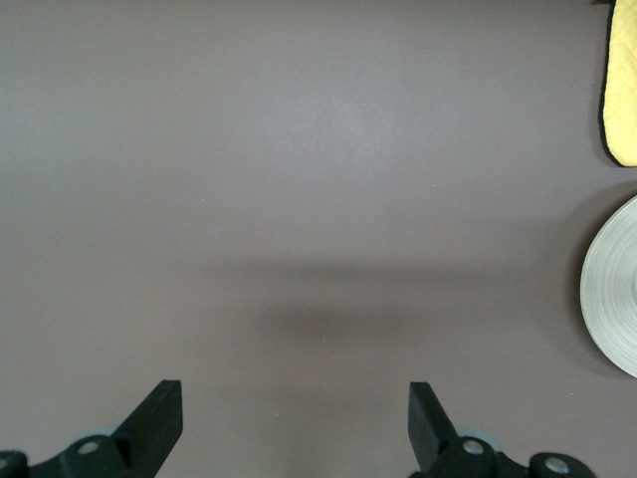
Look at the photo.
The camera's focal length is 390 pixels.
Q: From where this photo was taken, how far away is the spot at (408, 25)?
A: approximately 520 millimetres
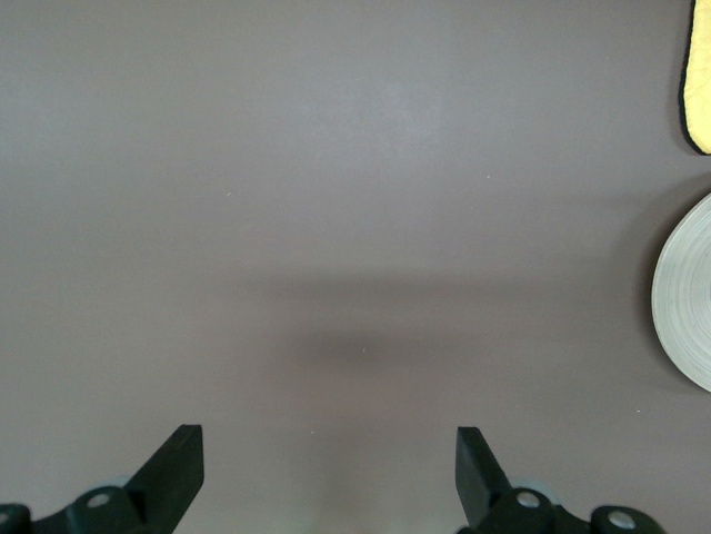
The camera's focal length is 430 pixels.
Q: From where this photo was taken, how far away is the spot at (579, 278)?
A: approximately 558 millimetres
